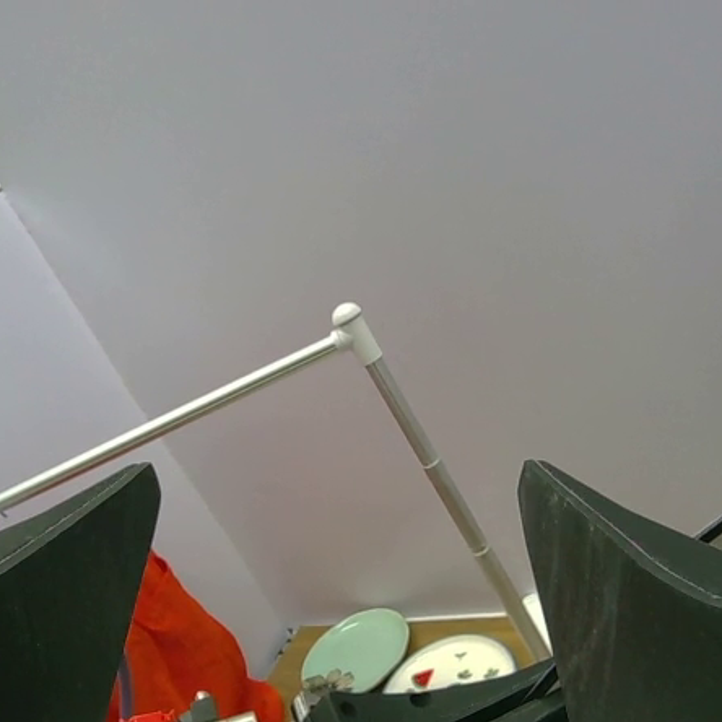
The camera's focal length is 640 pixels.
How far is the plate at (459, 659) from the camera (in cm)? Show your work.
True size ≈ 17.8 cm
Edge pixels: (395, 671), (509, 651)
Size in the image = √((509 - 395)² + (671 - 651)²) = 116 px
Depth = focal length · true size / size in the image = 640 · 17.8 / 116 = 98.2 cm
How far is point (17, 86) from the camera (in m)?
0.915
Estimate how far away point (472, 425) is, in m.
0.874
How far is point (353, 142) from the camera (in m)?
0.754
